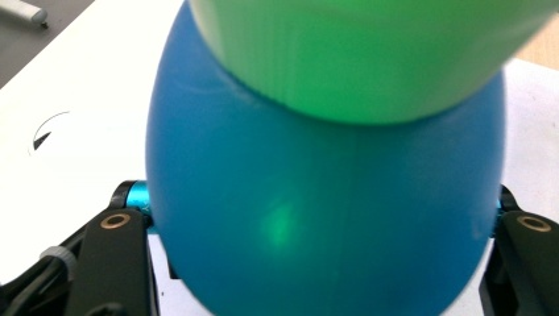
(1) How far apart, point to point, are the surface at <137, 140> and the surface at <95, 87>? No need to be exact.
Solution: Approximately 7cm
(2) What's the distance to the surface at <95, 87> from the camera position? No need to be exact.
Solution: Approximately 24cm
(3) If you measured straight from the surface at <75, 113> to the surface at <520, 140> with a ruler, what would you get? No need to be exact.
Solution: Approximately 36cm
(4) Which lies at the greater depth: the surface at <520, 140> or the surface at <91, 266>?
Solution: The surface at <520, 140>
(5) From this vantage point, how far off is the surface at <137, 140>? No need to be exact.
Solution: Approximately 22cm
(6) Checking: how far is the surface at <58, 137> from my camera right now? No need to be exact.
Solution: Approximately 22cm
